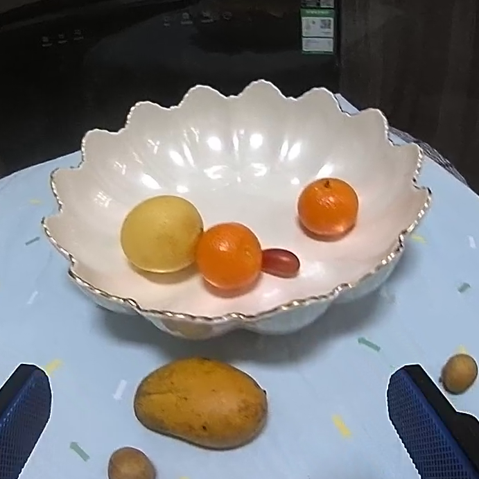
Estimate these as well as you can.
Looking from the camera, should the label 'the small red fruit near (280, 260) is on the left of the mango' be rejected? yes
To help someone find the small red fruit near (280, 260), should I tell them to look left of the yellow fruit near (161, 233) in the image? no
